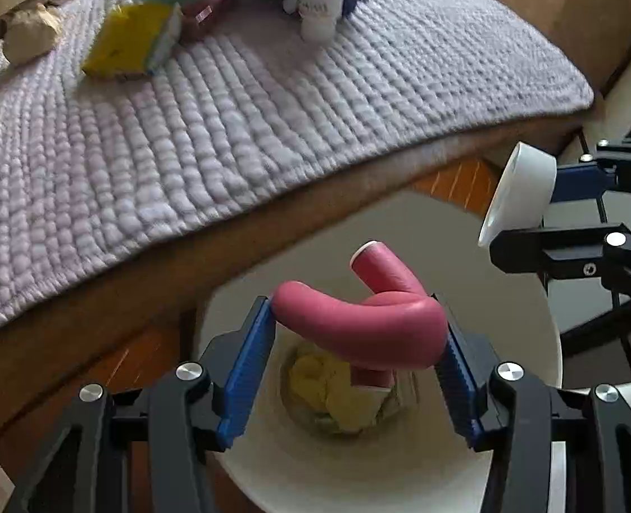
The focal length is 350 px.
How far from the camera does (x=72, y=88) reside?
182mm

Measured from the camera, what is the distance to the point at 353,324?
7.7 centimetres

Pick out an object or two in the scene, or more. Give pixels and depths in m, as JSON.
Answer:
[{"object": "open white bin", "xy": [547, 324], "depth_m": 0.229}, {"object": "pink tube", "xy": [367, 324], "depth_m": 0.075}]

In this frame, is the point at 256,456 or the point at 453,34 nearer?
the point at 256,456

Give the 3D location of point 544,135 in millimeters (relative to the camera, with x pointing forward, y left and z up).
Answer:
(219, -183, 94)

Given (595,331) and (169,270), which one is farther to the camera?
(595,331)

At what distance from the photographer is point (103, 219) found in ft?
0.47

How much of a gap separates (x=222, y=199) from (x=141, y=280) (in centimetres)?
5.2

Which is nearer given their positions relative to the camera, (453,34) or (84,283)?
(84,283)

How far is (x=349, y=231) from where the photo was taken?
0.25 meters

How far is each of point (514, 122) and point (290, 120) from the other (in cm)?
15.9

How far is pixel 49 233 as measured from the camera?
13.6 cm

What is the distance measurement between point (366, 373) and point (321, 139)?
120mm

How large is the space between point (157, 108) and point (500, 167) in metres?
1.41

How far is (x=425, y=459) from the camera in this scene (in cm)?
27.7

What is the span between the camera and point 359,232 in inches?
9.78

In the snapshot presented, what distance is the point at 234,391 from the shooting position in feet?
0.25

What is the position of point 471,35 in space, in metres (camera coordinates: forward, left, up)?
(0.249, -0.144, 0.205)
